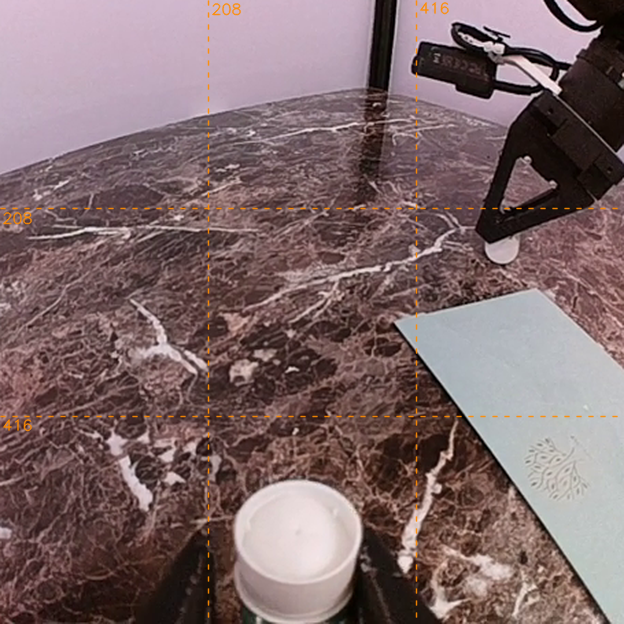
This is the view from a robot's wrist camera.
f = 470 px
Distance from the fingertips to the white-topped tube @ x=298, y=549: 27 millimeters.
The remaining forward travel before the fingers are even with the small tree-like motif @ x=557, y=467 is 59 millimeters.
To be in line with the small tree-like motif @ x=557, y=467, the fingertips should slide 117 millimeters right.
